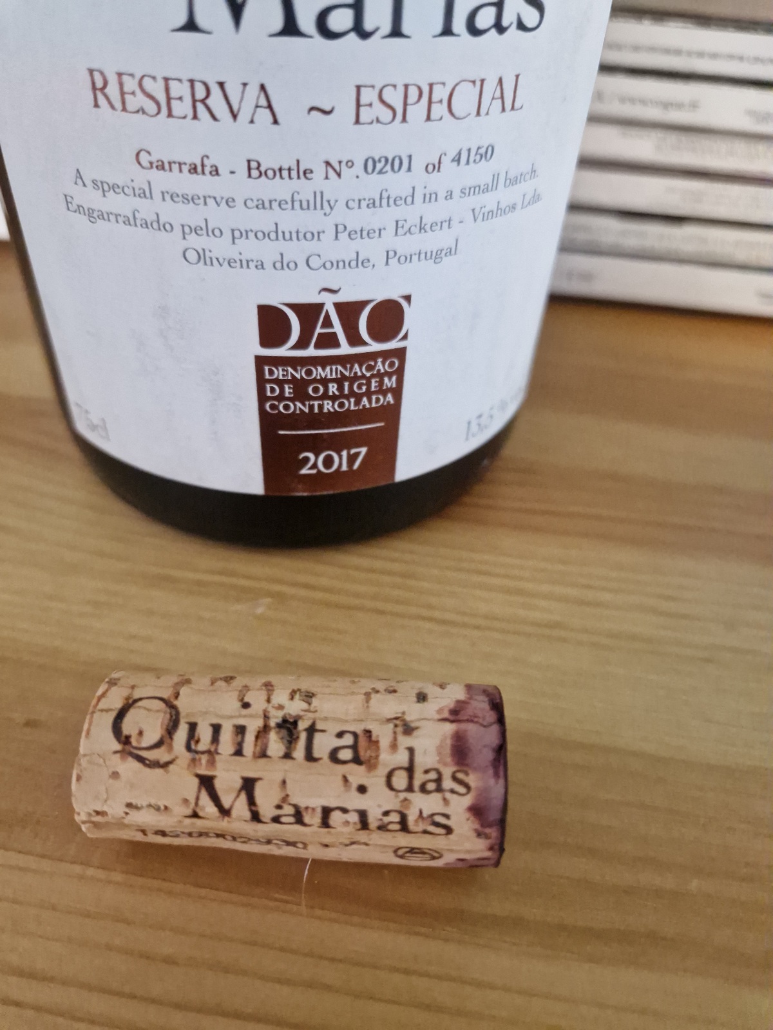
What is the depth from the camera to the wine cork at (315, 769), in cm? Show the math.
Edge pixels: (76, 756), (506, 777)
Physical span across the line of sight ≈ 5.3 cm
Span in pixels = √((506 − 76)² + (777 − 756)²) = 431 px
Focal length ≈ 680 px
Distance from the camera = focal length × physical span / span in pixels = 680 × 5.3 / 431 = 8.4 cm
